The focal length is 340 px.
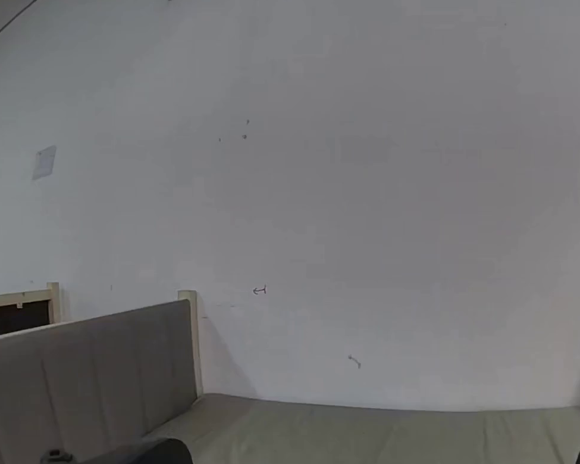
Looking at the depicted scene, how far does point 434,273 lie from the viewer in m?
0.99

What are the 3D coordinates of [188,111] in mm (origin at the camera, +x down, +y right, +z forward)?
(-487, -425, 1318)

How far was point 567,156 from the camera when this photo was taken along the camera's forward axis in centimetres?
87.3

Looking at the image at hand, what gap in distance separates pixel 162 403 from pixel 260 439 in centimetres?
34.4

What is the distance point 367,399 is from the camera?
1.01m

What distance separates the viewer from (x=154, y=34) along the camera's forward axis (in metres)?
1.45

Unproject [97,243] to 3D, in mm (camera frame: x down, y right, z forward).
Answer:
(21, -884, 1425)

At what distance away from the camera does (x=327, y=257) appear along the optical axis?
1.10 m

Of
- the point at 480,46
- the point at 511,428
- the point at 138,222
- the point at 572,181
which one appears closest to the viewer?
the point at 511,428

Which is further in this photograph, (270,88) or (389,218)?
(270,88)

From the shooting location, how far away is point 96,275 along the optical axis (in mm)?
1418

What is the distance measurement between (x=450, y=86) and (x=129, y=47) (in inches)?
59.80

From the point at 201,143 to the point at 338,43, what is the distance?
0.63 metres

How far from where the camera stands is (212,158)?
49.55 inches

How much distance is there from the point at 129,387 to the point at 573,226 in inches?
57.79

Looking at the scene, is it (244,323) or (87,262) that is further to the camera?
(87,262)

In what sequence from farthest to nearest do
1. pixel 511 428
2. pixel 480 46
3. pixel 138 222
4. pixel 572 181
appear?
pixel 138 222, pixel 480 46, pixel 572 181, pixel 511 428

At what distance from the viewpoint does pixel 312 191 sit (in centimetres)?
113.0

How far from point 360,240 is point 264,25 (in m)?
0.97

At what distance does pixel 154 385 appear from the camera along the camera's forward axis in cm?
93.3

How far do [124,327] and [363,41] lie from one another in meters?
1.21

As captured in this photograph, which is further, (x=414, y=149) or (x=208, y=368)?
(x=208, y=368)

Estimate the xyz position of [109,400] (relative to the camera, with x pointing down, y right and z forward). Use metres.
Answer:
(0.401, -0.501, 0.751)
